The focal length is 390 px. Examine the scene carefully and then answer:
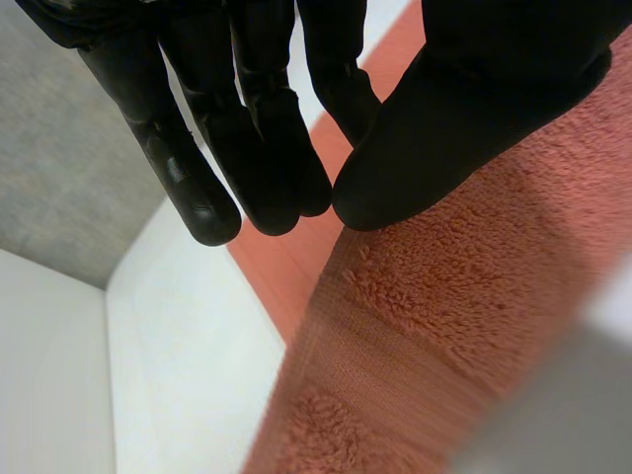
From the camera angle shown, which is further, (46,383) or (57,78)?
(57,78)

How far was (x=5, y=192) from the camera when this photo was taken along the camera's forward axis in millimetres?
568

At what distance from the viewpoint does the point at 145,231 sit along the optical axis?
0.662 m

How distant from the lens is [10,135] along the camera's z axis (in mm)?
547

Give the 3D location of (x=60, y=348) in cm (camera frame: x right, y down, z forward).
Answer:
(-32.2, 13.6, 48.3)

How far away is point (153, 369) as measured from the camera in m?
0.417

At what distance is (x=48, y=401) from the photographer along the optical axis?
406 mm

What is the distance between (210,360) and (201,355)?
0.018 m

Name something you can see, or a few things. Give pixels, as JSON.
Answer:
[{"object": "towel", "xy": [425, 327]}]

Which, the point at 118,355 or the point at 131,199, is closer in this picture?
the point at 118,355

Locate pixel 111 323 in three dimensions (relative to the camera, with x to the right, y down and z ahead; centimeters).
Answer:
(-30.4, 12.3, 56.9)

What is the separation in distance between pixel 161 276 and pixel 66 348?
14.3cm

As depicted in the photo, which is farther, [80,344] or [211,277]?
[80,344]

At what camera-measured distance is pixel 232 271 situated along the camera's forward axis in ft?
1.342

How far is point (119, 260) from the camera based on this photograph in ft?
2.221

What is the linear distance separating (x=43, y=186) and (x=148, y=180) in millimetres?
150

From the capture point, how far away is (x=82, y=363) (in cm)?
48.0

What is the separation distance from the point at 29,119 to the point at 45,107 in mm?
29
